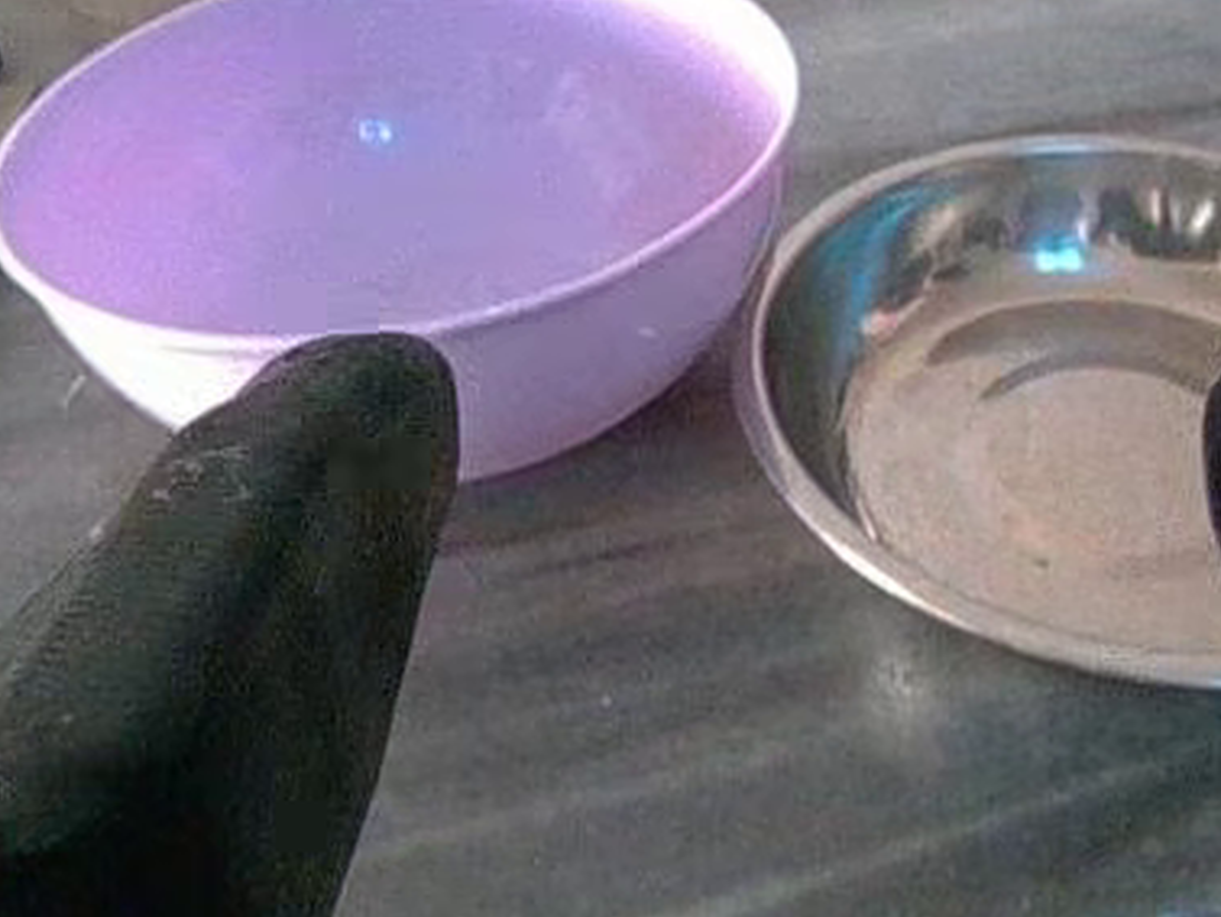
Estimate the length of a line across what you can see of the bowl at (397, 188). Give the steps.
True size ≈ 13.5 cm
Edges: (20, 123), (761, 252)
Apparent size = √((761 − 20)² + (252 − 123)²) = 752 px
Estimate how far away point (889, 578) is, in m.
0.18
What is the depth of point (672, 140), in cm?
26.1
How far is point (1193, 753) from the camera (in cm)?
19.1
